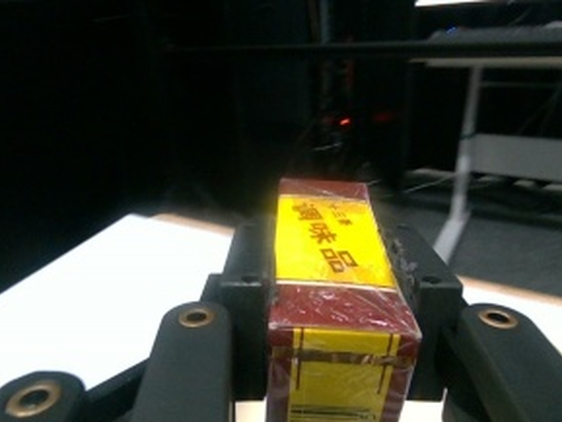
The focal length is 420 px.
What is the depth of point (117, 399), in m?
0.068
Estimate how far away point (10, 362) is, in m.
0.434
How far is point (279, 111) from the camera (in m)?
1.633
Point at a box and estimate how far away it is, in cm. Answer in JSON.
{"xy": [345, 333], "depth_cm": 7.1}
